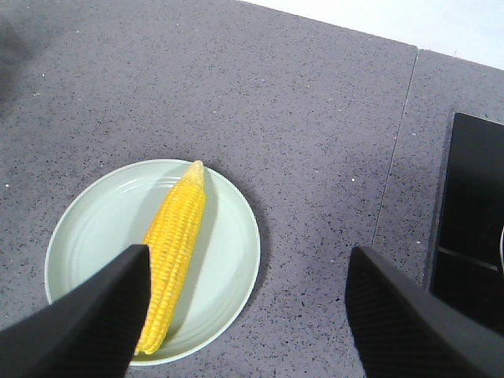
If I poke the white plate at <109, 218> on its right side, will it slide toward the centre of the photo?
No.

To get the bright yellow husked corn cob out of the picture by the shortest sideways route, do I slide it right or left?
Left.

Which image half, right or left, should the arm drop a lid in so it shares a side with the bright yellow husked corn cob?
Left.

